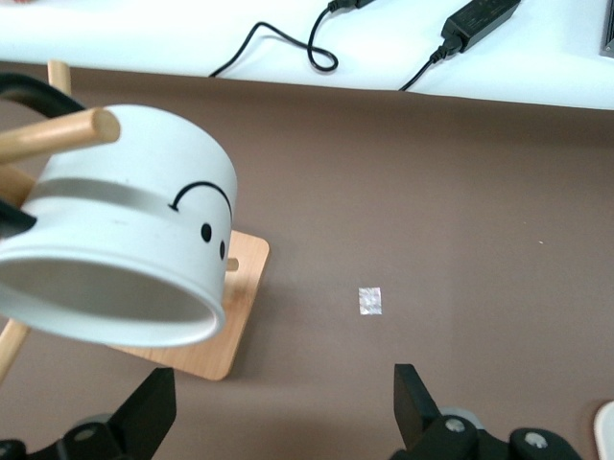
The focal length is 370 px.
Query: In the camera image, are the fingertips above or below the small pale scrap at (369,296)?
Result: below
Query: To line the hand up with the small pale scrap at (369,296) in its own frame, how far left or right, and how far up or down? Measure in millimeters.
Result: 77 mm to the right and 30 mm down
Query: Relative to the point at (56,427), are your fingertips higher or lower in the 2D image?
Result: higher
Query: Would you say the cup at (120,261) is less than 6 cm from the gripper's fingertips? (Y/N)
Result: N
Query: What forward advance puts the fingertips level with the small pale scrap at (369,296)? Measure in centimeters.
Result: 25.2 cm
